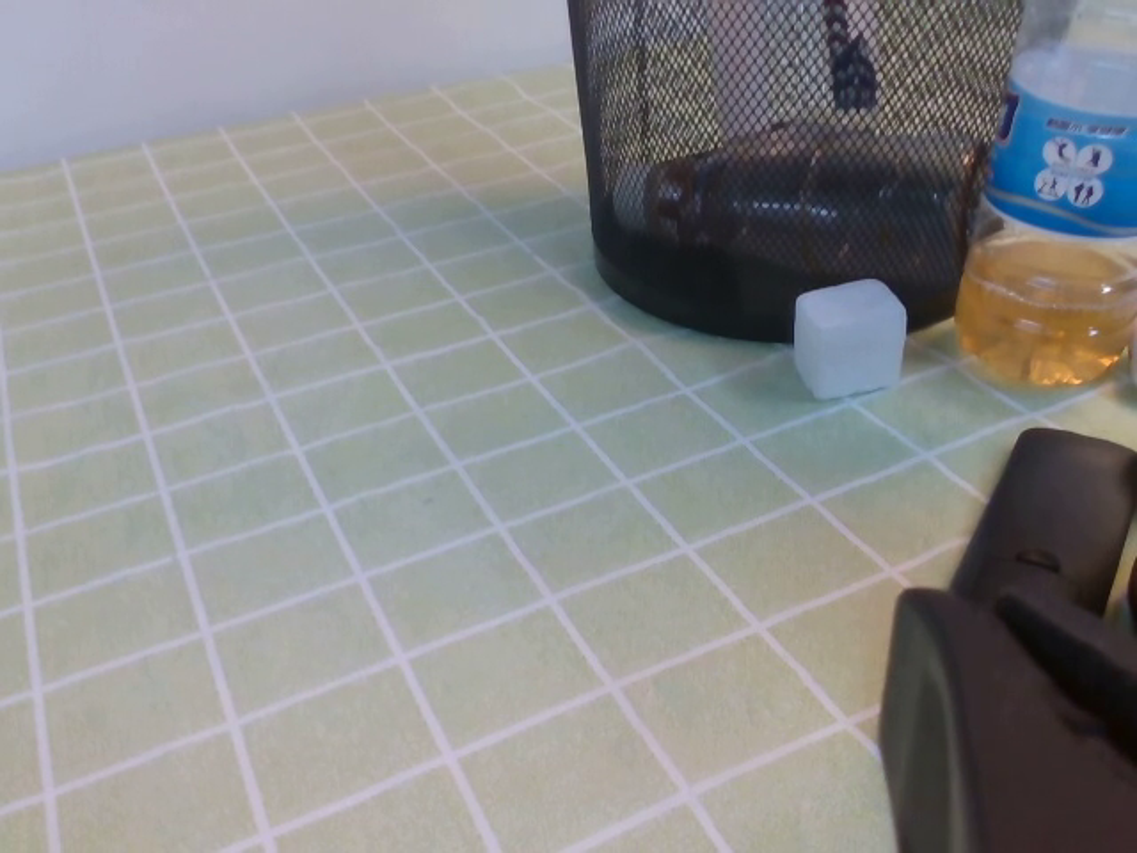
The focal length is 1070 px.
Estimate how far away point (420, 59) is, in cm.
71.2
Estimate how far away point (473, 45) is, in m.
0.722
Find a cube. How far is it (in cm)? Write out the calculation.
Pixel: (850, 327)
Edge pixels: (794, 350), (905, 327)
Size in the image = √((905 − 794)² + (350 − 327)²) = 113 px
True size ≈ 3.9 cm
Depth = focal length × true size / size in the image = 1070 × 3.9 / 113 = 36.9 cm
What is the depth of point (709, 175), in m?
0.411
